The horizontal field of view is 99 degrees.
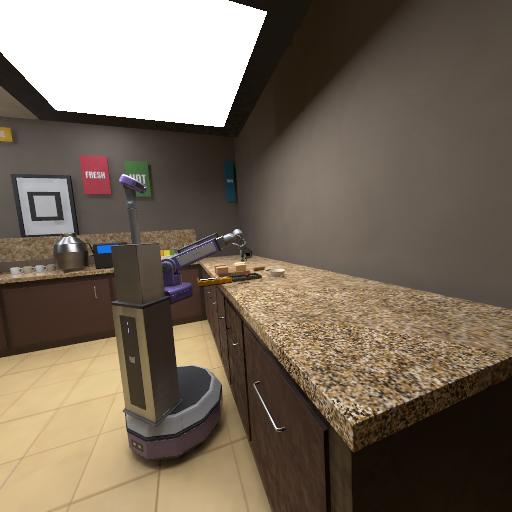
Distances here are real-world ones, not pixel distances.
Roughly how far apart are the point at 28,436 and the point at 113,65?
250.7 centimetres

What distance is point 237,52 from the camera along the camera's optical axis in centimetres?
133.9

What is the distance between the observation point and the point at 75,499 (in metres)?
1.072

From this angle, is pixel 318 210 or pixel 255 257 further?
pixel 255 257

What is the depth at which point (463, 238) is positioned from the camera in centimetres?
94.4

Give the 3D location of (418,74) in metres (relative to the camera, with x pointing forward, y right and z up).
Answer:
(1.052, 0.792, 0.885)

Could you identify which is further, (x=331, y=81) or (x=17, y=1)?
(x=331, y=81)

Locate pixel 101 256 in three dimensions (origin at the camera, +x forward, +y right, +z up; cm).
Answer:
(287.9, -206.1, -0.7)

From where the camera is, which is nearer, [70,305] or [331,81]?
[331,81]

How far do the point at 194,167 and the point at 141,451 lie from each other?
4.039 meters

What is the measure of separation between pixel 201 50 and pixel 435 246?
1.719 m

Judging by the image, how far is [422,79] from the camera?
103.8 cm

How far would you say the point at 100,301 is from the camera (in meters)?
2.830

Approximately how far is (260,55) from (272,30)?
0.576ft

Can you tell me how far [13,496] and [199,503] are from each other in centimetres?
97.5

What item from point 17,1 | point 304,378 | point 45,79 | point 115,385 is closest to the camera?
point 304,378

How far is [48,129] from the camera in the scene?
335.7 centimetres

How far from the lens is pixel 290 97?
2.161m

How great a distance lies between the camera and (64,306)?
106.53 inches

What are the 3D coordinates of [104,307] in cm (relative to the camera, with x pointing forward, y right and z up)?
(284.9, -200.0, -68.0)

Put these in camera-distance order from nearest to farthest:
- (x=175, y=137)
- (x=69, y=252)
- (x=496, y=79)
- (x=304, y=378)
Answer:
(x=304, y=378) < (x=496, y=79) < (x=69, y=252) < (x=175, y=137)

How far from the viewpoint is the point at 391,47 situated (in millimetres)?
1164

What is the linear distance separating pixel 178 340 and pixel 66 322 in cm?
143.9
